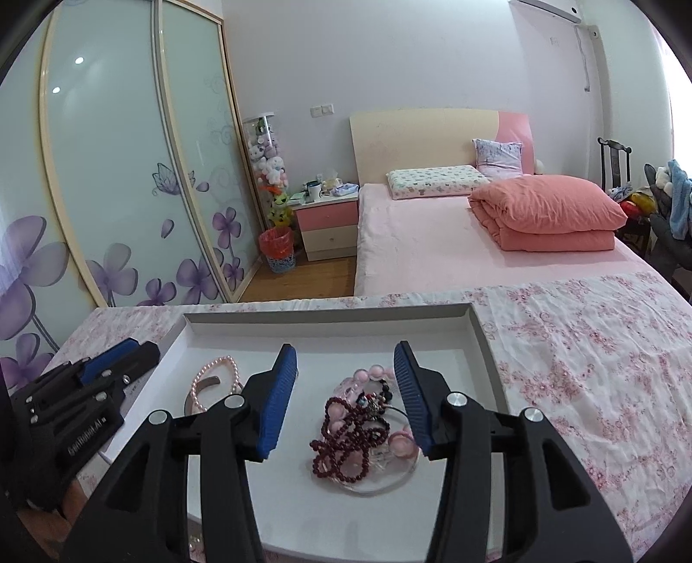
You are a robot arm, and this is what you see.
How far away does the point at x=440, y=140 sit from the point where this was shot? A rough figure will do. 173 cm.
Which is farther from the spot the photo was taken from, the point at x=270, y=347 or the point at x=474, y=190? The more distant is the point at x=474, y=190.
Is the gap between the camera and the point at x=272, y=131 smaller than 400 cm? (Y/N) Y.
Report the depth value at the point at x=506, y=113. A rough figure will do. About 153 cm from the camera.
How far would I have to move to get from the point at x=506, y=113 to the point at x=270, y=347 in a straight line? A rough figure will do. I'd say 233 cm.
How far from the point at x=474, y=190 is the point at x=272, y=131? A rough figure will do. Close to 151 cm.
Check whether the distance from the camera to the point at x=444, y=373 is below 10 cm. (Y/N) N.
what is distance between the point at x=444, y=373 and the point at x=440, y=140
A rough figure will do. I get 200 cm.
